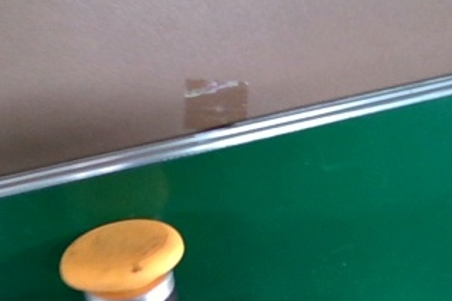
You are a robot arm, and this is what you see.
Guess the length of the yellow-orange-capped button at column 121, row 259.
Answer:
3.9 centimeters
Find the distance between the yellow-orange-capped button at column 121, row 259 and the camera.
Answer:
17.4 centimeters
